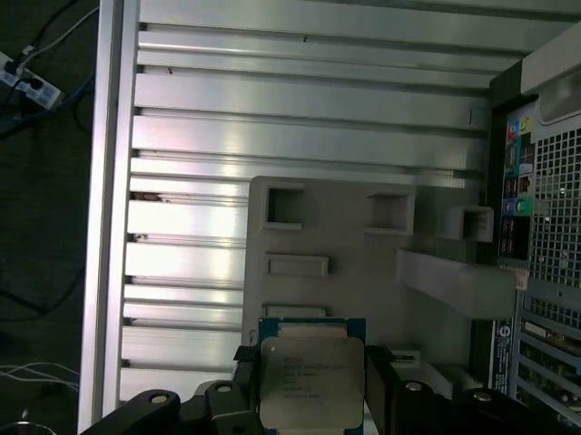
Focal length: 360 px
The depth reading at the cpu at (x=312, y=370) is 14.1 centimetres.
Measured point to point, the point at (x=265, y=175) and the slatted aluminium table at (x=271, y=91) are 7.9 centimetres apart.
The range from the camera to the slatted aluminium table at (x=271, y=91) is 33.7 centimetres.
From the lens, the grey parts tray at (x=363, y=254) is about 33.5 centimetres away.
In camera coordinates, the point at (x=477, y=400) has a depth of 10.0 centimetres.
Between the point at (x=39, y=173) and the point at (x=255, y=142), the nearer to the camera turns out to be the point at (x=255, y=142).
